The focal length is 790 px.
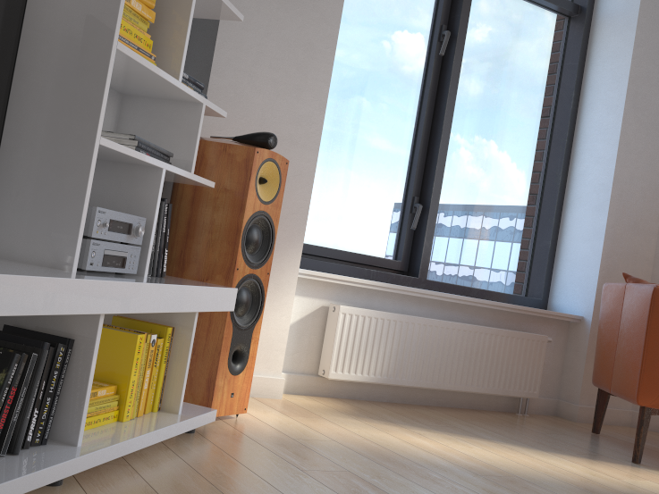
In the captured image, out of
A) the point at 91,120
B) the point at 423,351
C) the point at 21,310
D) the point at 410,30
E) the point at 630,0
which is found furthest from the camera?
the point at 630,0

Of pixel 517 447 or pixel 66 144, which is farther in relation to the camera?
pixel 517 447

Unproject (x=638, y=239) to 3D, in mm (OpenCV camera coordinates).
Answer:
(1828, -44, 4817)

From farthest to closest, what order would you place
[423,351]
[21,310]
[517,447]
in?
[423,351]
[517,447]
[21,310]

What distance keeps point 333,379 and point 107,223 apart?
6.45 ft

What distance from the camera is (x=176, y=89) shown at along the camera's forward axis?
2409 mm

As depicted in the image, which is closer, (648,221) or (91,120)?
(91,120)

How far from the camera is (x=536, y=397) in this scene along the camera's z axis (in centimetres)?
451

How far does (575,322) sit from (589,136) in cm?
113

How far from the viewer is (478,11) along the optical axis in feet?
15.4

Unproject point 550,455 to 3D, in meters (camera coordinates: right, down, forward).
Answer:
(0.93, 0.88, 3.43)

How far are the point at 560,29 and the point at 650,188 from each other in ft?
3.72

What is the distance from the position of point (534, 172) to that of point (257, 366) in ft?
7.77

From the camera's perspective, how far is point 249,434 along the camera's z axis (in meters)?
2.77

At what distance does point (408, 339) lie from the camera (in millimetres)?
4032

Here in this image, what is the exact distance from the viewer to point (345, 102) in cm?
426

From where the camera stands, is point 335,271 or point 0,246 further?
point 335,271

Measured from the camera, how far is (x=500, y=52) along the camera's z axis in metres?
4.79

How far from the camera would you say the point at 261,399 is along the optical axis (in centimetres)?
351

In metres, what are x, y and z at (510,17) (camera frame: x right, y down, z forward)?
(1.08, -1.38, 4.82)

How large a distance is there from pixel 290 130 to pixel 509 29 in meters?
1.94

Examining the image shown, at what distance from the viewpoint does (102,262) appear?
2104 millimetres

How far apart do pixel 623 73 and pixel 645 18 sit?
0.35 metres
